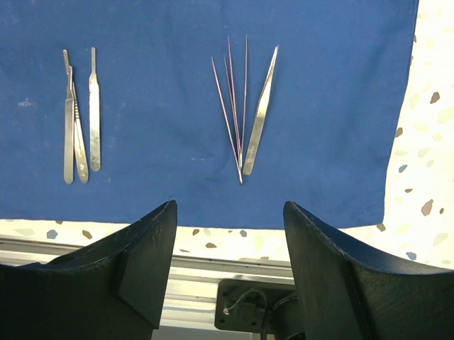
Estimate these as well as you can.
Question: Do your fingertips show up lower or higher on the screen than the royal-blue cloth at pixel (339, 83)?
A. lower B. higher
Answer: A

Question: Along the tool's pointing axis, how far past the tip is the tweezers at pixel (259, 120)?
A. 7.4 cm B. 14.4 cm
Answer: B

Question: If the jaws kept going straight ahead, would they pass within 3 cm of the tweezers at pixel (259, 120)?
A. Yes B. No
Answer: B

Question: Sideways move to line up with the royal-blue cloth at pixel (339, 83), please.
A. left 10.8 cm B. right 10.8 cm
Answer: B

